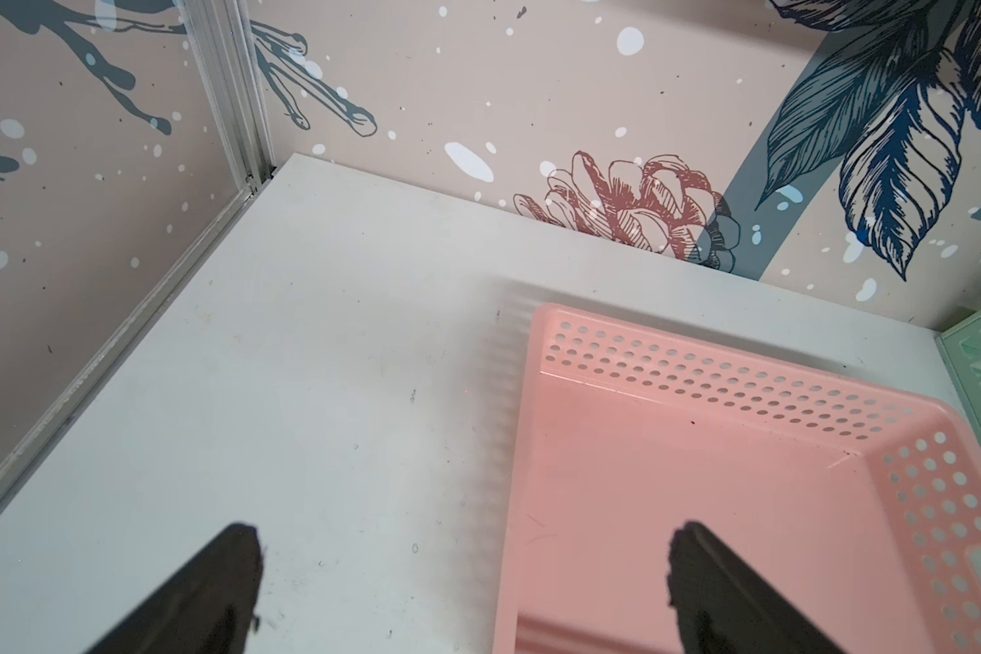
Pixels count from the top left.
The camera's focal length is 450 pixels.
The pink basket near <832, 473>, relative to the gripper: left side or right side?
Horizontally, the pink basket near <832, 473> is offset from the gripper to the right.

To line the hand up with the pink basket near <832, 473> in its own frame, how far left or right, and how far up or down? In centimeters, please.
The alignment correction needed for the pink basket near <832, 473> in the gripper frame is 31.9 cm to the right and 22.3 cm down.

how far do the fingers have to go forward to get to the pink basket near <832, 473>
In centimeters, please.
The axial distance from the jaws to the pink basket near <832, 473> is 21.4 cm.

